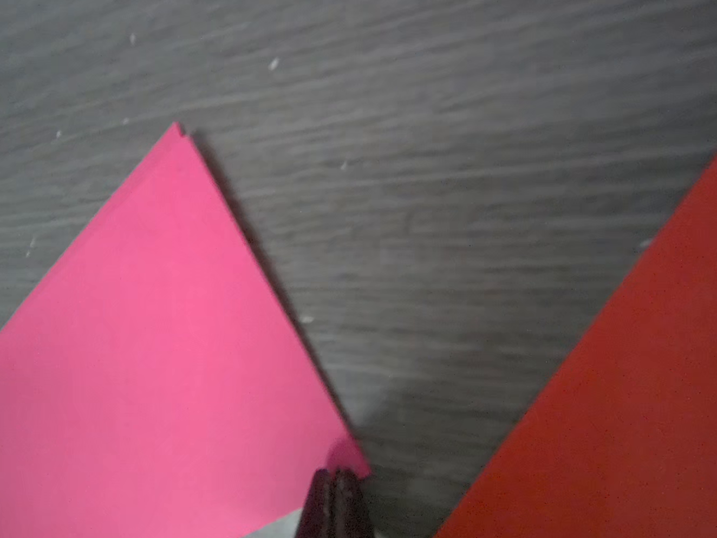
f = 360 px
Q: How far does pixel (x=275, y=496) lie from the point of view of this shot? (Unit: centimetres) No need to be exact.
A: 10
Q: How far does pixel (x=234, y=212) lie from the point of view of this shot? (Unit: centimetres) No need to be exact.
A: 10
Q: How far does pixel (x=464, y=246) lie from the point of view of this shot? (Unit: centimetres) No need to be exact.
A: 8
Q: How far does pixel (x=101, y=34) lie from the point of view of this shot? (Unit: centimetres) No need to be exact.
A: 12
